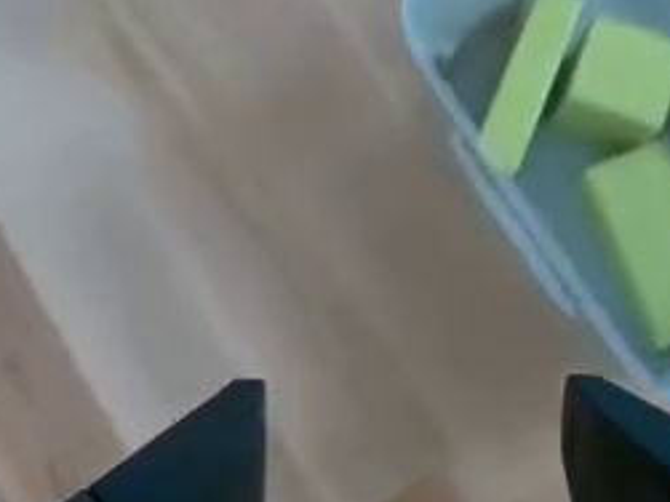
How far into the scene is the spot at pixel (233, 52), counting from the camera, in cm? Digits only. 30.6
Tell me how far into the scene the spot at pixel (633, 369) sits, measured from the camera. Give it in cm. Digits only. 20.2
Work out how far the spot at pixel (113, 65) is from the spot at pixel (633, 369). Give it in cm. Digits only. 20.4
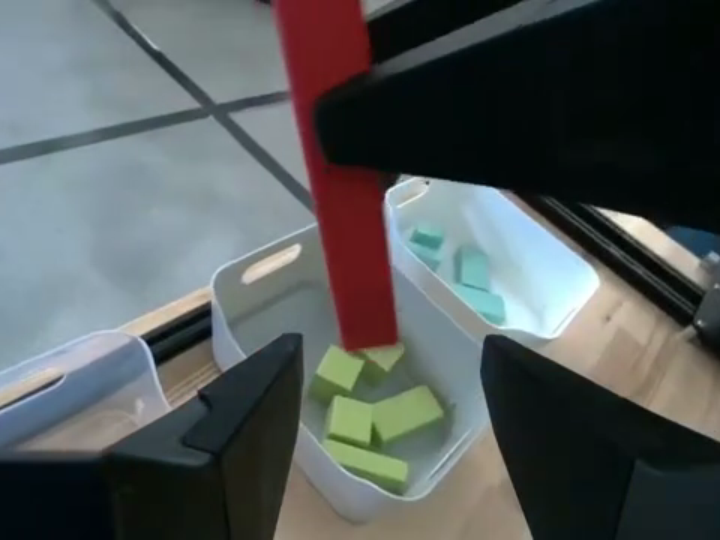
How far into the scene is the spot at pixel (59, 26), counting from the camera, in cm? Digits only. 219.8
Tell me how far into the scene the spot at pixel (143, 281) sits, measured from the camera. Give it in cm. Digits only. 143.1
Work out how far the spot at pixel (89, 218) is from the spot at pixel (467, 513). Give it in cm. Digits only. 153.3
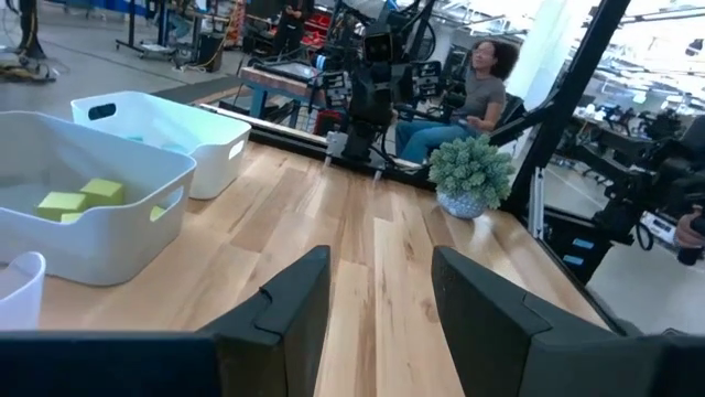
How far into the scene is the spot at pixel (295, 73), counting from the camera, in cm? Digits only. 191.1
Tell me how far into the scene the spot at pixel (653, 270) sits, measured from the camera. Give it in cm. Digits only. 339.5
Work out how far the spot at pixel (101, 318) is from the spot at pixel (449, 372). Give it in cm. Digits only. 29.1
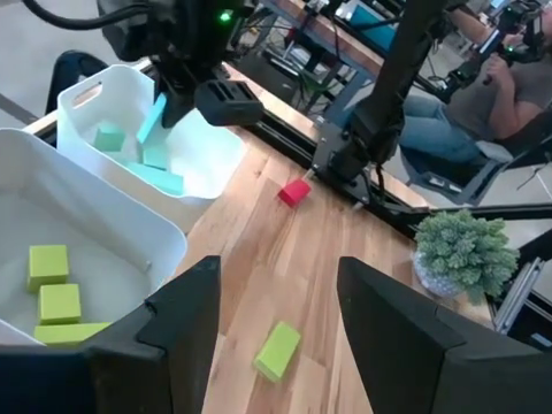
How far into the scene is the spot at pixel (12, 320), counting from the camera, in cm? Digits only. 29.0
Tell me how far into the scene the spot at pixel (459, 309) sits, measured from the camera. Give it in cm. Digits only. 66.1
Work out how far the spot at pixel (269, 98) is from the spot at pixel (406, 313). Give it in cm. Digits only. 76.8
